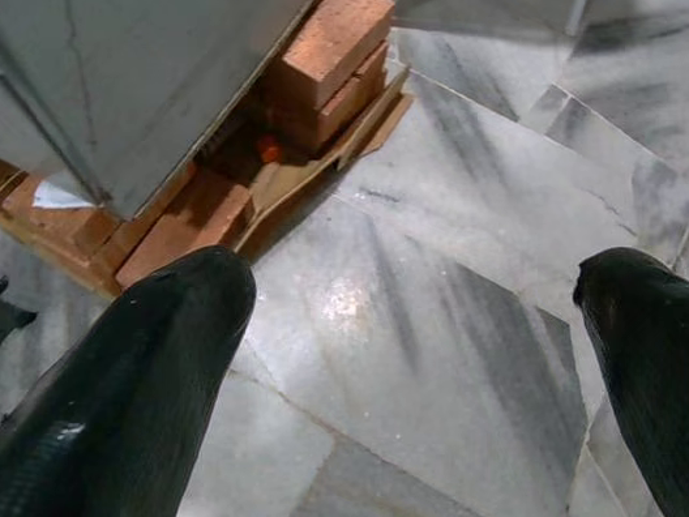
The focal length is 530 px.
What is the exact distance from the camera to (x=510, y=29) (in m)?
1.018

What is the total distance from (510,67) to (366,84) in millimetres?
330

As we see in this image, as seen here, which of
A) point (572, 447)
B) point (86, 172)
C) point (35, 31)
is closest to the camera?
point (35, 31)

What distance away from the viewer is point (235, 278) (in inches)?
3.80

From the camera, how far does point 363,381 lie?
0.748 metres

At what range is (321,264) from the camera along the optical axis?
809 millimetres

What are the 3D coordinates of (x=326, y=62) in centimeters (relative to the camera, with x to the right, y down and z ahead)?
(-2.4, -26.8, 71.3)

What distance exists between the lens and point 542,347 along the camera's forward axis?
786 mm

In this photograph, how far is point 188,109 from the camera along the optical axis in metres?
0.559

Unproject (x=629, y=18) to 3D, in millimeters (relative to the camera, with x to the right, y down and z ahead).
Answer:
(598, -502, 1058)

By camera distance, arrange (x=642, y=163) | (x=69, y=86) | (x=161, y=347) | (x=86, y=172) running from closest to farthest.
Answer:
1. (x=161, y=347)
2. (x=69, y=86)
3. (x=86, y=172)
4. (x=642, y=163)

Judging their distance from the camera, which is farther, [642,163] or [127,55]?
[642,163]

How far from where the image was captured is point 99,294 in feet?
2.506

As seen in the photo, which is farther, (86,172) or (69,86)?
(86,172)

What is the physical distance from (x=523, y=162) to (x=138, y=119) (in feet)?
2.128

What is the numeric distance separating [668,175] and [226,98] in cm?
77.8

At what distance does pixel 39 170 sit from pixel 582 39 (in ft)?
3.224

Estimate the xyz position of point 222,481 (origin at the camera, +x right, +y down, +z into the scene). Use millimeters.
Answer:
(-154, 282, 688)

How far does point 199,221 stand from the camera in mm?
745

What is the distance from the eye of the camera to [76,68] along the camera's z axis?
15.66 inches

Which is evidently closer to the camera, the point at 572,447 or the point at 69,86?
the point at 69,86

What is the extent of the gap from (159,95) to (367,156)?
1.435 feet

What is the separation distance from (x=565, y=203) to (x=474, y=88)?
270 millimetres
